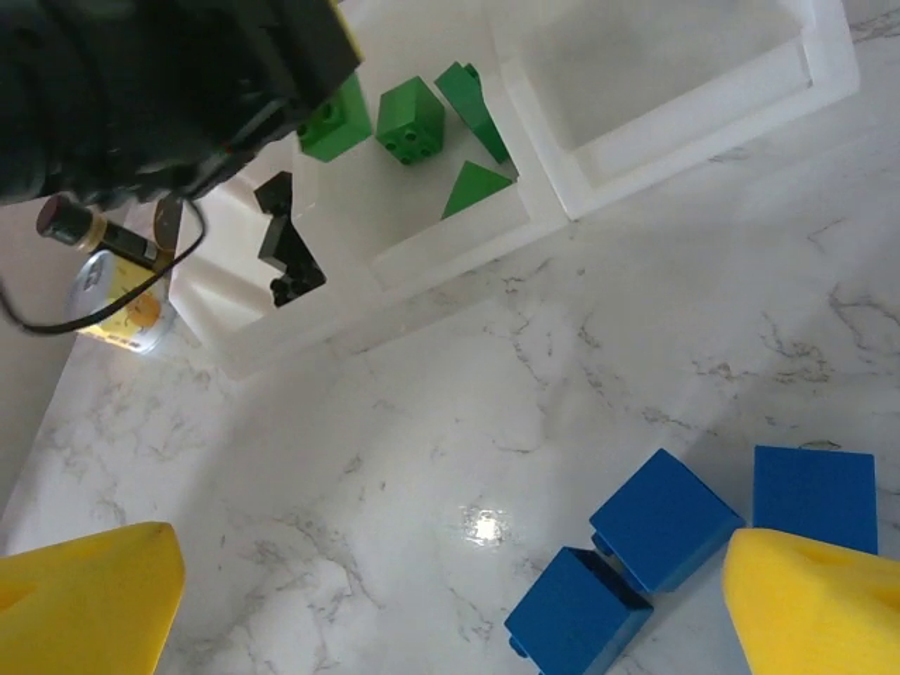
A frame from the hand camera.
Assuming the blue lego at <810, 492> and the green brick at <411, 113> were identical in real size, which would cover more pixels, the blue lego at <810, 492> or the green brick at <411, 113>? the blue lego
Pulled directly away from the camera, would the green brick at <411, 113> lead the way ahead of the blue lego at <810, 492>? yes
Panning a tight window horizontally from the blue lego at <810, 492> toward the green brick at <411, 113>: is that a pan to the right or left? left
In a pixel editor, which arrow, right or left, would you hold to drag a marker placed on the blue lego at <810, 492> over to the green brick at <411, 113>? left
